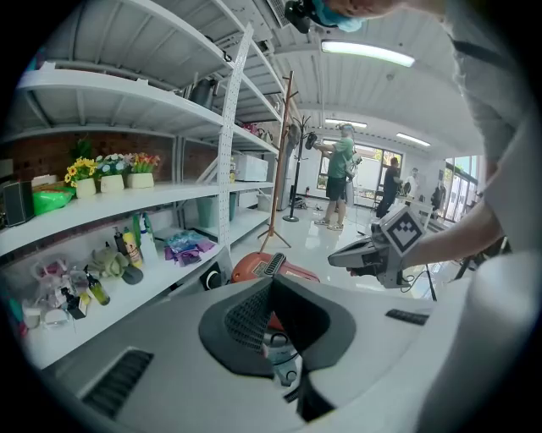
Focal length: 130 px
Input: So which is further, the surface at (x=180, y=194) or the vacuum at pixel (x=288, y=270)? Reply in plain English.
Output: The surface at (x=180, y=194) is more distant.
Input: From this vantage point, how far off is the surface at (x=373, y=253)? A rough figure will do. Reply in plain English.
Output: About 20 cm.
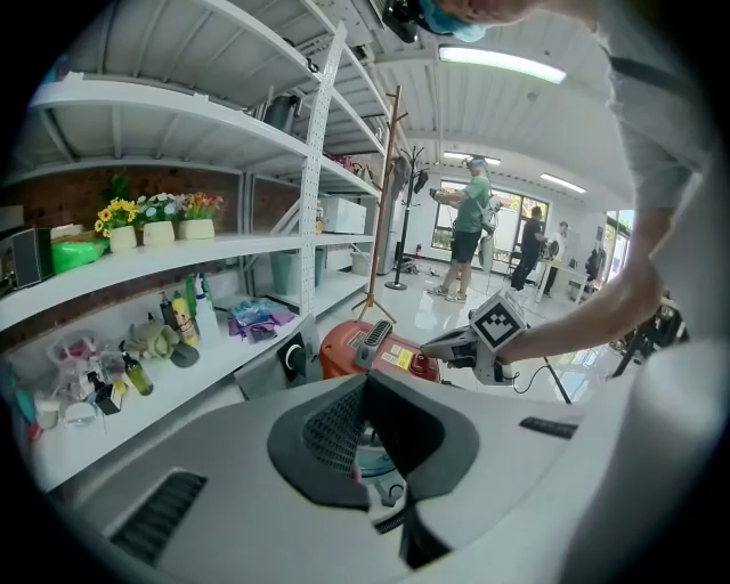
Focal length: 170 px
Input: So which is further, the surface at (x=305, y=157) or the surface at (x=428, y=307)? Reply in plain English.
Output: The surface at (x=428, y=307) is more distant.
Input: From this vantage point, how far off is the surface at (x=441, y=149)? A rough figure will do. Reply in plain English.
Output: About 317 cm.
